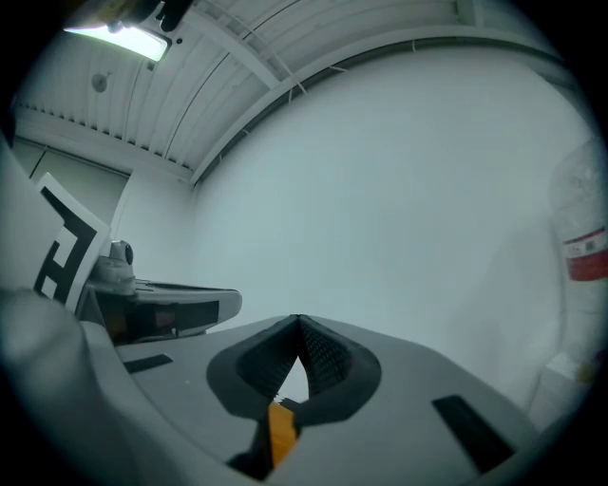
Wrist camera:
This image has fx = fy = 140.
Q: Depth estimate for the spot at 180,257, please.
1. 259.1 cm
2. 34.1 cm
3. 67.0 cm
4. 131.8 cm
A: 4
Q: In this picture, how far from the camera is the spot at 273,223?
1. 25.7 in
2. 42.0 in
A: 1
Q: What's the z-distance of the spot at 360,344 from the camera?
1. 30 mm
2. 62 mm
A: 2
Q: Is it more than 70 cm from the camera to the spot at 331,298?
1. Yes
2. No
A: 2
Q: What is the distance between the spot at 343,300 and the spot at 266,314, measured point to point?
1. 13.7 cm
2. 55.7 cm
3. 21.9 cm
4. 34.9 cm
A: 4
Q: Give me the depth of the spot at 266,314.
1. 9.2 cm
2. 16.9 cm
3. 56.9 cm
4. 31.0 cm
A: 3
